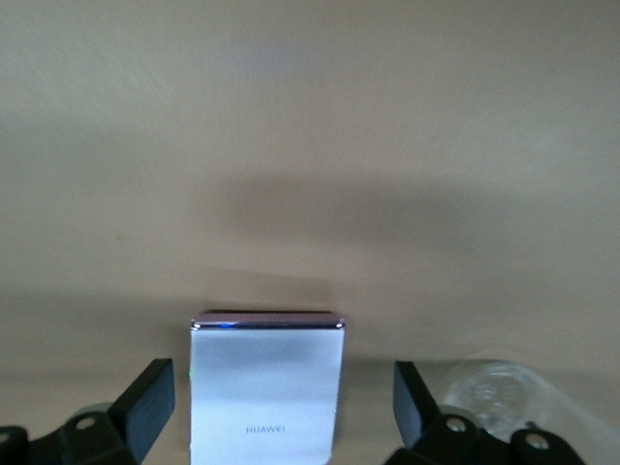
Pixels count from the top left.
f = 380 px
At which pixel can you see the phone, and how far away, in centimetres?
x=266, y=388, 18.8 centimeters

